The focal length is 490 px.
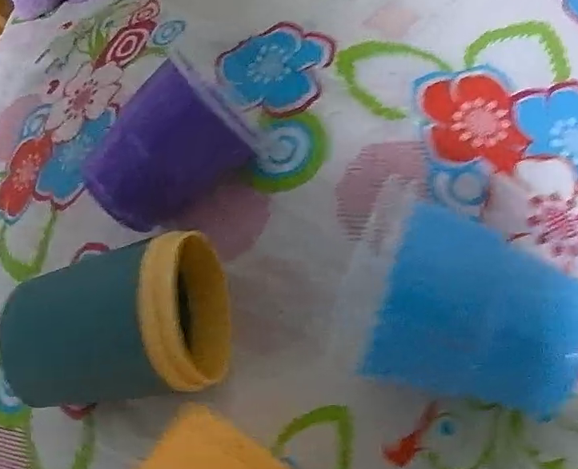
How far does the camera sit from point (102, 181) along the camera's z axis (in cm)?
22.2

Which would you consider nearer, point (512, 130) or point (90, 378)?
point (90, 378)

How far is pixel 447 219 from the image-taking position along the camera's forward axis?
152mm

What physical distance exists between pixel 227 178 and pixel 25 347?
132 millimetres

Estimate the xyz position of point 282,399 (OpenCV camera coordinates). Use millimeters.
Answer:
(-3, 70, 203)

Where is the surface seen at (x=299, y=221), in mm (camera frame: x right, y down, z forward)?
(5, -6, 237)

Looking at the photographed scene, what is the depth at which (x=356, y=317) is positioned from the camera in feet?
0.467

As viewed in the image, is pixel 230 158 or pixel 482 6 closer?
pixel 230 158

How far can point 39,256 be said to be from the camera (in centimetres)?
28.6

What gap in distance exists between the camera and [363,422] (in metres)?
0.188

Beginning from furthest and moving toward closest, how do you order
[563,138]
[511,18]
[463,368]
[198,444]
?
[511,18] > [563,138] > [198,444] > [463,368]

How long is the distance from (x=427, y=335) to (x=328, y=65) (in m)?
0.190

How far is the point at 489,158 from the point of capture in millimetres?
223

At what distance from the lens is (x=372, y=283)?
0.459 feet

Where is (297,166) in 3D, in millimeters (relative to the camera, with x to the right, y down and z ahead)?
(4, -35, 251)

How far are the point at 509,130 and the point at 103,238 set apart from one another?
22.5 centimetres

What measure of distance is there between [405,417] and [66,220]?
0.761 feet

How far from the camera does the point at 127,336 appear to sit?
0.578 ft

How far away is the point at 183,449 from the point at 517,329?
0.126 m

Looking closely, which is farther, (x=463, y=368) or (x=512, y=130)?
(x=512, y=130)

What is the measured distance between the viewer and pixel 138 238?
264mm

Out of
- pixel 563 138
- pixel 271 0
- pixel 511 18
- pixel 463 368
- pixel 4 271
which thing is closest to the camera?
pixel 463 368

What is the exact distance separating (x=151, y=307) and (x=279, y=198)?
0.310 ft
